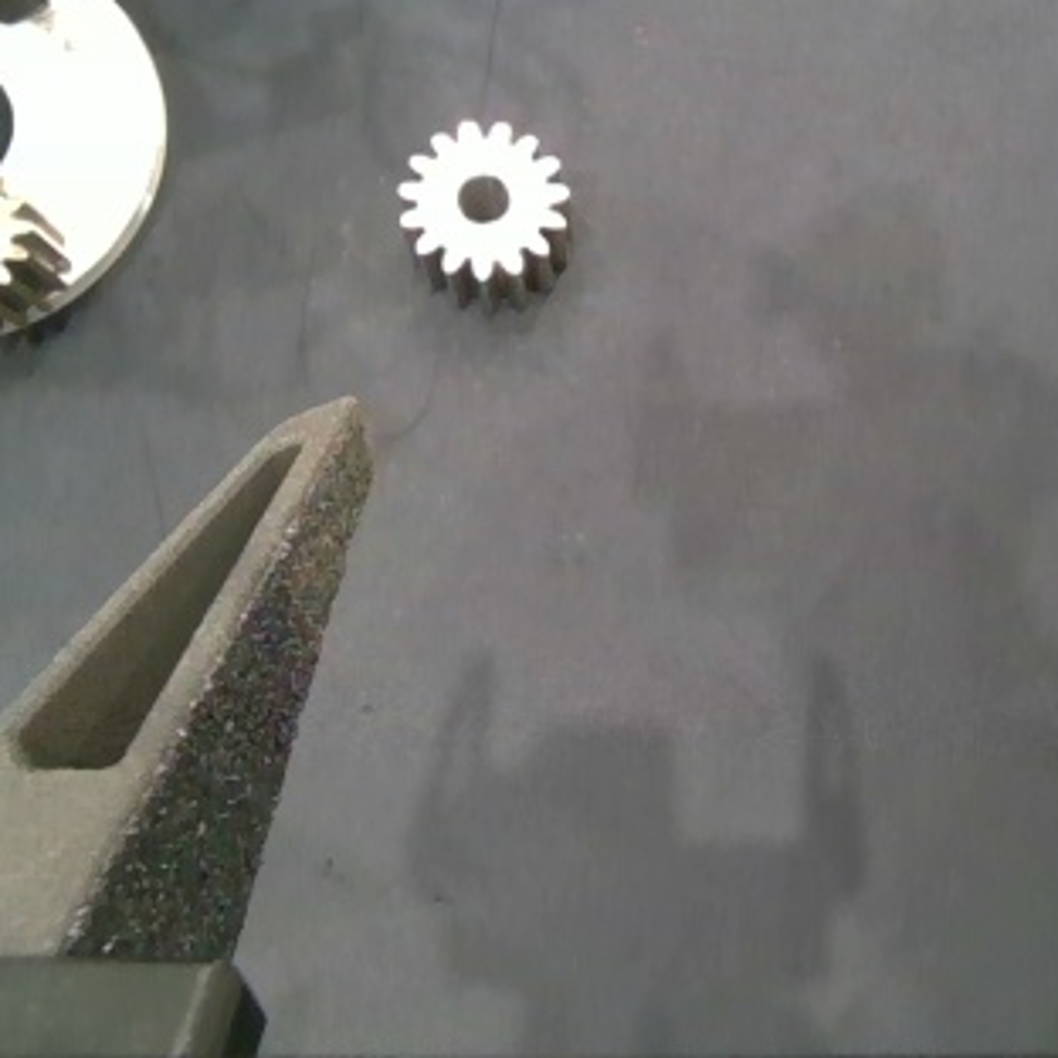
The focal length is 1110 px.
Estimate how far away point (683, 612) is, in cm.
33.8
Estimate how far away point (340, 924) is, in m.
0.312
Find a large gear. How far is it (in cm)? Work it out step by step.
Location: (483, 222)
Opposite edges: (484, 130), (484, 293)
Size in the image = 293 - 130 = 163 px
Physical size ≈ 5.1 cm
Depth = focal length × physical size / size in the image = 1110 × 5.1 / 163 = 34.7 cm
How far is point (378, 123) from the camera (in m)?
0.360
